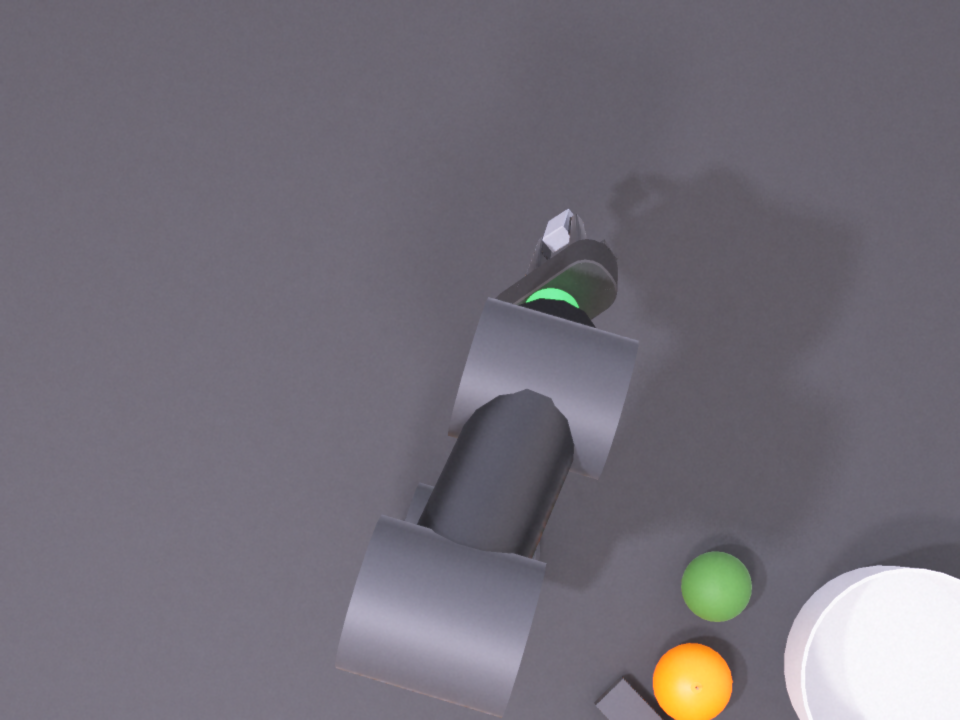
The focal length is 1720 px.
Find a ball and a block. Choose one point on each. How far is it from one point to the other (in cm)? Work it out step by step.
Ball: at (716, 586), depth ≈ 160.2 cm
Block: at (558, 231), depth ≈ 149.1 cm
Difference in the image plane ≈ 35.7 cm
Depth difference = 160.2 - 149.1 = 11.1 cm
Distance = √(difference in the image plane² + depth difference²) = √(35.7² + 11.1²) = 37.4 cm
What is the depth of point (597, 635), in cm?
166.7
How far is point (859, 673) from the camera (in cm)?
165.6
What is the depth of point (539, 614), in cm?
166.9
